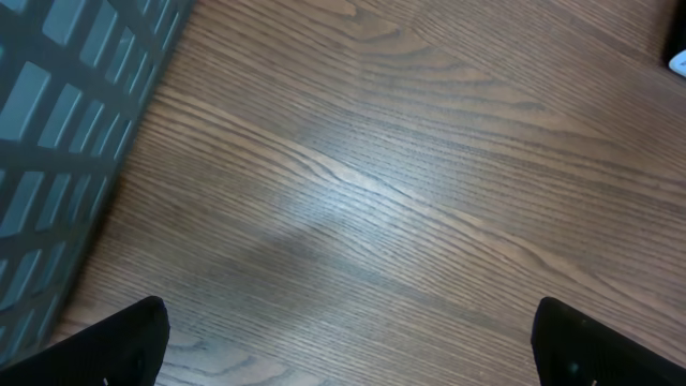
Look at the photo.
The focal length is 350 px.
From this vantage point, how far off is the spot at pixel (123, 125), in mm? A rough figure will do. Return JSON.
Answer: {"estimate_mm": 198}
Estimate the camera's range to the spot at pixel (157, 177). [mm] A rough figure will do. Return JSON.
Answer: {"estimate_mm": 251}
What's the distance from my viewpoint to the spot at pixel (378, 69), in mm? A rough figure will do. Return JSON.
Answer: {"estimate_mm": 283}
